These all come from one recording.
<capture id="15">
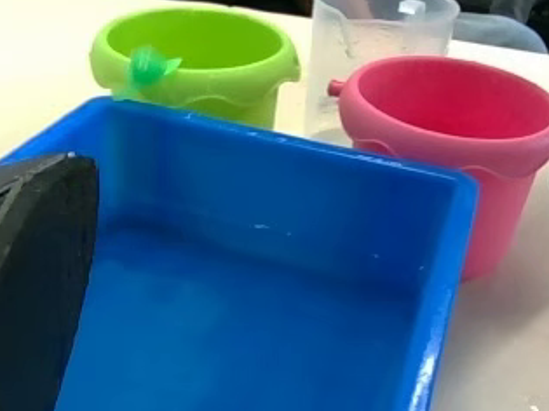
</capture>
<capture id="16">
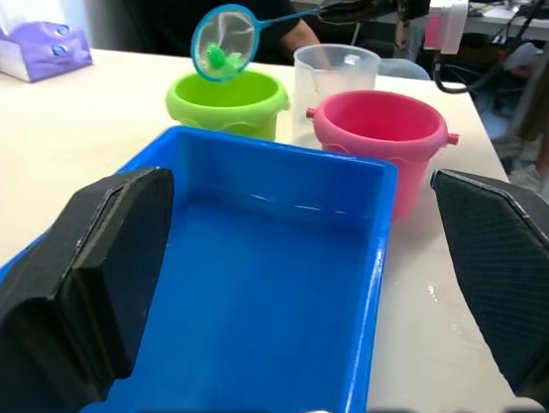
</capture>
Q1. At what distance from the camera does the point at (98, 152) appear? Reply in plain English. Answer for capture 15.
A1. 0.350 m, roughly.

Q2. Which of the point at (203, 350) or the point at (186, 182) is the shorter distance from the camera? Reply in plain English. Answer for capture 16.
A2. That would be the point at (203, 350).

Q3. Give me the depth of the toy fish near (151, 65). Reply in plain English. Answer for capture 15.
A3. 0.357 m from the camera.

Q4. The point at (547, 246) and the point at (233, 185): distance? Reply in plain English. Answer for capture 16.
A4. It's about 0.299 m.

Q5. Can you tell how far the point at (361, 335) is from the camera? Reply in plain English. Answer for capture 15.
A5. Maybe 0.315 m.

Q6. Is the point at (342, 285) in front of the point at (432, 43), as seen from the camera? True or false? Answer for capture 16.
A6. True.

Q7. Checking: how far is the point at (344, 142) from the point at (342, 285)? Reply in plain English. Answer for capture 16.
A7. Around 0.112 m.

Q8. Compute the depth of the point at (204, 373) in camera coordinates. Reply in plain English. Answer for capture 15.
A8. Roughly 0.289 m.

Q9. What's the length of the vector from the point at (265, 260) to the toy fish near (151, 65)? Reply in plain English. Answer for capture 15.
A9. Around 0.117 m, point to point.

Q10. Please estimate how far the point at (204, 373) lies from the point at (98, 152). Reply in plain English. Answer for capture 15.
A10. Approximately 0.130 m.

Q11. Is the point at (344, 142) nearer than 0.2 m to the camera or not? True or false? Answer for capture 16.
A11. False.

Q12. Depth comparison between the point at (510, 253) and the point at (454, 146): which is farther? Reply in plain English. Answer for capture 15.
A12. The point at (510, 253) lies farther out.

